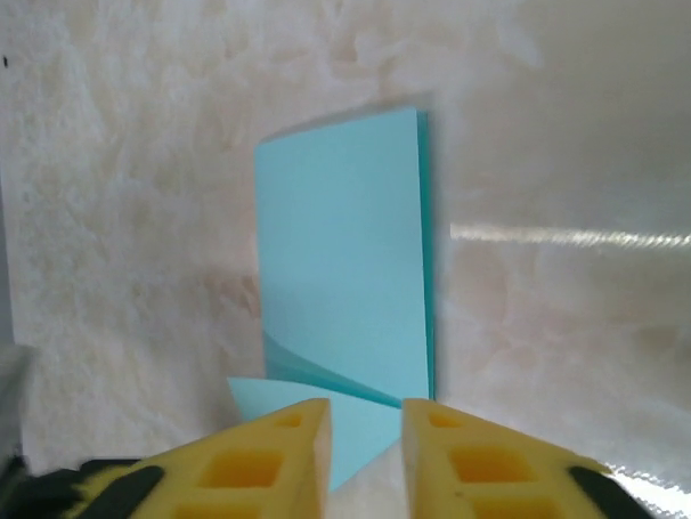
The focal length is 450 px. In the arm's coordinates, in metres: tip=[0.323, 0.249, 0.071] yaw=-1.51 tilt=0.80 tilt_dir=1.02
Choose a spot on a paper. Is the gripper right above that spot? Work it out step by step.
Paper: pixel (343, 210)
Where the gripper would land: (492, 358)
Offset right in the picture ≈ -0.061 m
Offset up in the picture ≈ 0.049 m
Picture right, in the arm's axes = (cos(yaw), sin(yaw)) = (cos(-1.51), sin(-1.51)) = (0.061, -0.998)
Picture up, in the arm's axes = (-sin(yaw), cos(yaw)) = (0.998, 0.061)
Move = offset right × picture right + offset up × picture up = -0.061 × (0.061, -0.998) + 0.049 × (0.998, 0.061) = (0.045, 0.064) m
Target = tip + move = (0.323, 0.249) + (0.045, 0.064) = (0.368, 0.313) m
Distance to move = √(0.045² + 0.064²) = 0.078 m
Lined up (within 0.02 m)? 0.078 ≥ 0.02, so no
